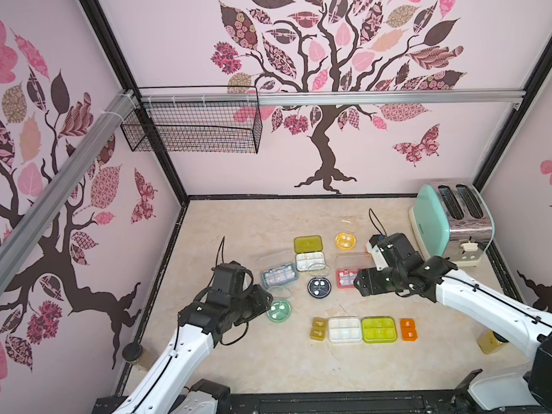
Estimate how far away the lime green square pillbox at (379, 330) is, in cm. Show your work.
Actual size ≈ 10.0 cm
Edge pixels: (362, 330), (396, 330)
Size in the image = 396 - 362 = 34 px
Focal length ≈ 300 px
Distance from the camera = focal length * actual size / size in the image = 300 * 10.0 / 34 = 88.2 cm
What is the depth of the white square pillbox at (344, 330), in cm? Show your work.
Actual size ≈ 9.9 cm
Edge pixels: (327, 330), (361, 330)
Size in the image = 361 - 327 = 34 px
Distance from the camera = focal length * actual size / size in the image = 300 * 9.9 / 34 = 87.4 cm
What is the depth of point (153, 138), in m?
1.03
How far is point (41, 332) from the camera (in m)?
0.63
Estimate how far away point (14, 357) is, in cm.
57.0
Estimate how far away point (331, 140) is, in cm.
110.5
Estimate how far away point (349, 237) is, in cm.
109.3
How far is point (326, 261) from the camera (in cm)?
104.0
